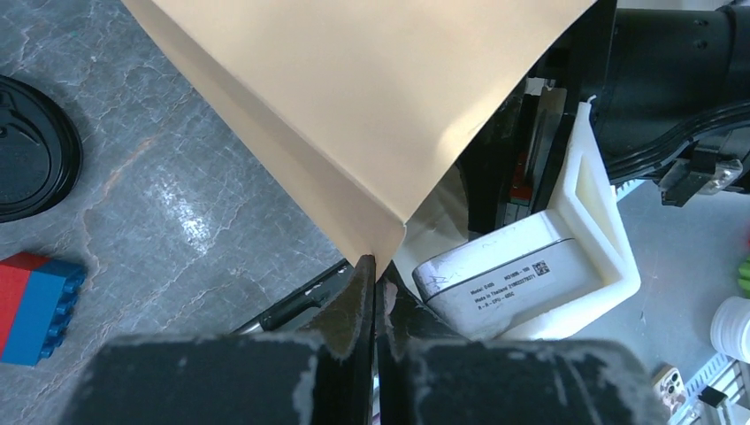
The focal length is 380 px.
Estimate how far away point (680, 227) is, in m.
0.52
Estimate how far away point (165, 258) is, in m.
0.30
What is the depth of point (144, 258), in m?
0.30
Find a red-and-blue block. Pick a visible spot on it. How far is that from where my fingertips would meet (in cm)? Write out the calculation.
Where the fingertips would meet: pixel (375, 261), depth ≈ 14.9 cm
Red-and-blue block: pixel (35, 305), depth ≈ 25.0 cm
Ahead = object depth − fingertip depth = 25.0 − 14.9 = 10.1 cm
Right of the fingertips ≈ -22.6 cm
Down from the fingertips ≈ 4.2 cm
Total distance = √(ahead² + right² + down²) = √(10.1² + (-22.6)² + 4.2²) = 25.1 cm
